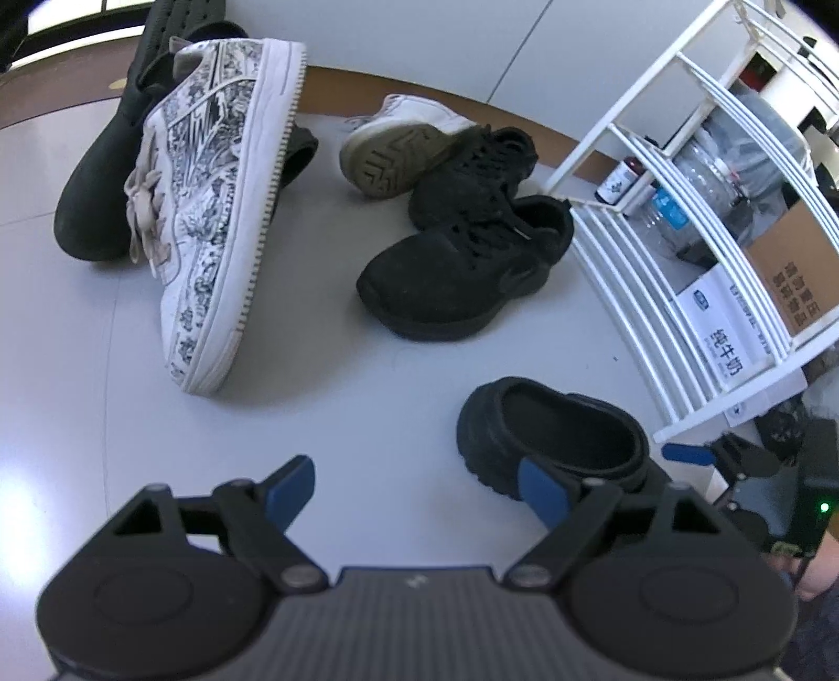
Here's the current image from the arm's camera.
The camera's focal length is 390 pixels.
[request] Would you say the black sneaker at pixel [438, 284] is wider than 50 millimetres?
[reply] Yep.
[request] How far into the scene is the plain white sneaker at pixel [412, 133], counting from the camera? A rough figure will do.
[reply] It's roughly 401 millimetres from the lens.
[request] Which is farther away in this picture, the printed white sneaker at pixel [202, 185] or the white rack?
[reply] The more distant is the white rack.
